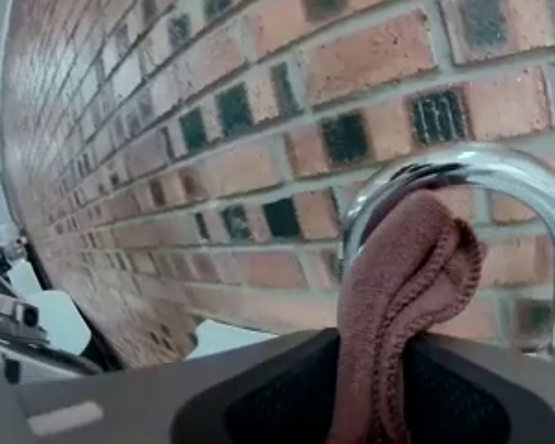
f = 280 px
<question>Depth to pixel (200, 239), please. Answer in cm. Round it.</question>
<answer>~43 cm.</answer>
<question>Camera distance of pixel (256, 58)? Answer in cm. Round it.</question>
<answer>~25 cm.</answer>
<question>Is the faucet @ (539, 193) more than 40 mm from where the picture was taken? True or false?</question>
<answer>True.</answer>
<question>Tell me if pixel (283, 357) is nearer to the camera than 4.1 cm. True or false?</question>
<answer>False.</answer>
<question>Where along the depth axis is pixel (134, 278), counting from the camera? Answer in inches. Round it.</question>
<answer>~28 in.</answer>
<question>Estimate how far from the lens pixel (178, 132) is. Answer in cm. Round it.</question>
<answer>~37 cm.</answer>
